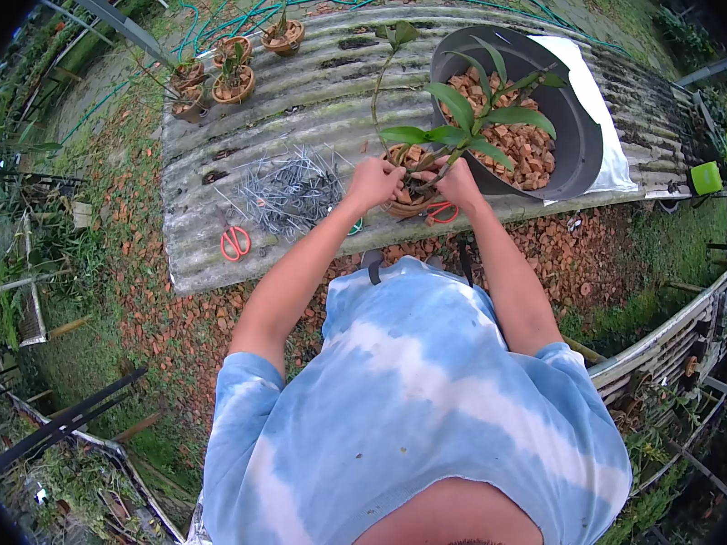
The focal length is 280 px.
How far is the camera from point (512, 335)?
1.206 ft

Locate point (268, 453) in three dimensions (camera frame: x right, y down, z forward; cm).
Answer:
(-8.3, 15.6, 19.5)

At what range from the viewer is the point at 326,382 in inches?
10.20

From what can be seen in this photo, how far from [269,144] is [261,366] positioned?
72.9cm

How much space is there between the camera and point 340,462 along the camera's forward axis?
166 mm

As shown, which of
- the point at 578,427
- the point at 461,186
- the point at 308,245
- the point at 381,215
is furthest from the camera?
the point at 381,215

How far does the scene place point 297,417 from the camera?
0.224 meters

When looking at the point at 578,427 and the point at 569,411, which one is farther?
the point at 569,411

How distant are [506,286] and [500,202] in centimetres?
52.8

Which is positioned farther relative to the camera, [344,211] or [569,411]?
[344,211]

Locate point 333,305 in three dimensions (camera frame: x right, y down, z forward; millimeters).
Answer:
(-61, 66, 557)

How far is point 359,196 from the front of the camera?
42.8 centimetres

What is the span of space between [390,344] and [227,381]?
190 mm

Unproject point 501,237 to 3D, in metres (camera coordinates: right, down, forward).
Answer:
(0.223, -0.057, 0.413)

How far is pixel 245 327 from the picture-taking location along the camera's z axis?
33.4 cm

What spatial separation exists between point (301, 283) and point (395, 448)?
25.7 centimetres

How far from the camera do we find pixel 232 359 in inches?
11.83

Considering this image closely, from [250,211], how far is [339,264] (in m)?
0.668

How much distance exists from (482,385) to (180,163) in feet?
3.423

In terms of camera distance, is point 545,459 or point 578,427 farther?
point 578,427

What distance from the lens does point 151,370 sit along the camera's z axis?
1365 millimetres

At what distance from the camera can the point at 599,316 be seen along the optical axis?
4.253ft

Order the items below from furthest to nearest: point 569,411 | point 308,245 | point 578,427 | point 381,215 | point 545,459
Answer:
point 381,215 > point 308,245 > point 569,411 > point 578,427 > point 545,459
